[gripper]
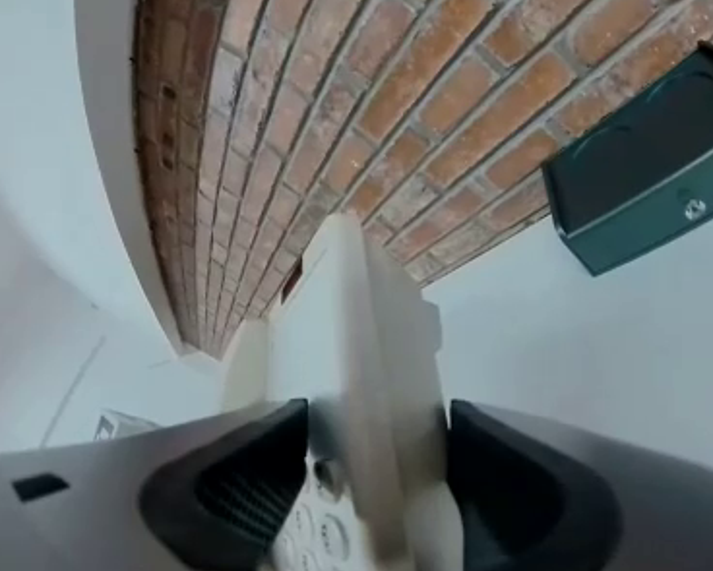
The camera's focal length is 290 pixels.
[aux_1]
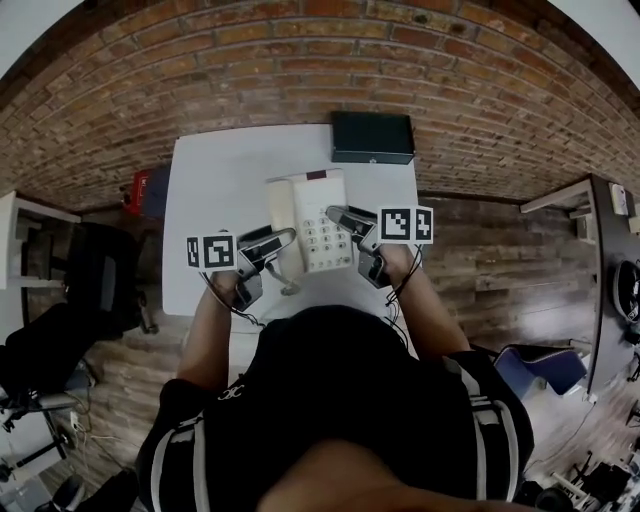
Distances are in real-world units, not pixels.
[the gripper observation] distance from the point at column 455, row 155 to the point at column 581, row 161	6 inches
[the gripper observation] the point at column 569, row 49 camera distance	8 inches
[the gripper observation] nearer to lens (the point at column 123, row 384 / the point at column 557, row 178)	the point at column 557, row 178
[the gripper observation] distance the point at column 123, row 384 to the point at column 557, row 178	127 inches
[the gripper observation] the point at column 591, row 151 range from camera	10 inches
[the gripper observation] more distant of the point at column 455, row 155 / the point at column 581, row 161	the point at column 455, row 155
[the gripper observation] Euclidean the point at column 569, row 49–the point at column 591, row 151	5 inches
